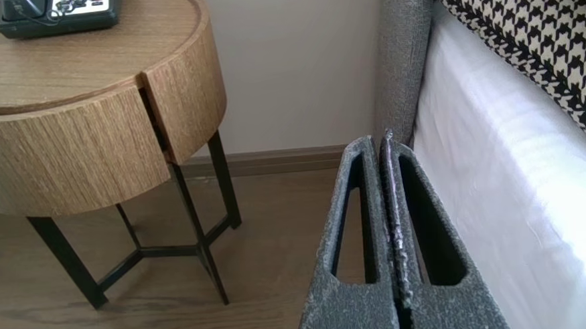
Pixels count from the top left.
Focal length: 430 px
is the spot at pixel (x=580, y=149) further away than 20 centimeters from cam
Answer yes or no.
Yes
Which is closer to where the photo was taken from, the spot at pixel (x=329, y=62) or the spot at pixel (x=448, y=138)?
The spot at pixel (x=448, y=138)
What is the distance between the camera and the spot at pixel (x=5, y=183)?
~59.0 centimeters
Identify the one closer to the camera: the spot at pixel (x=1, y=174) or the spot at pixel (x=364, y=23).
The spot at pixel (x=1, y=174)
